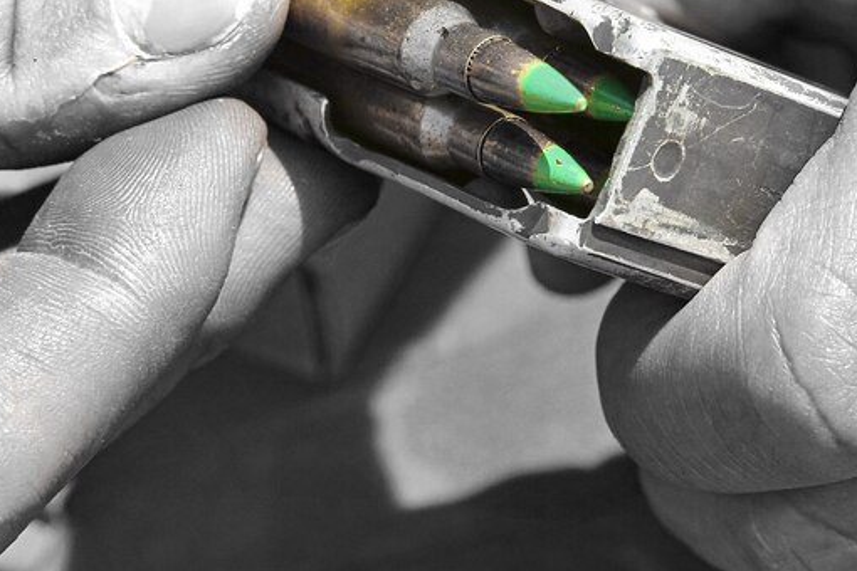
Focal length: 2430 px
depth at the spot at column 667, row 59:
25.9 cm
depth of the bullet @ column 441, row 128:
26.7 cm
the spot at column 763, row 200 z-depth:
27.2 cm
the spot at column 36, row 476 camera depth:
25.9 cm
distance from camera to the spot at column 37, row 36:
27.0 cm
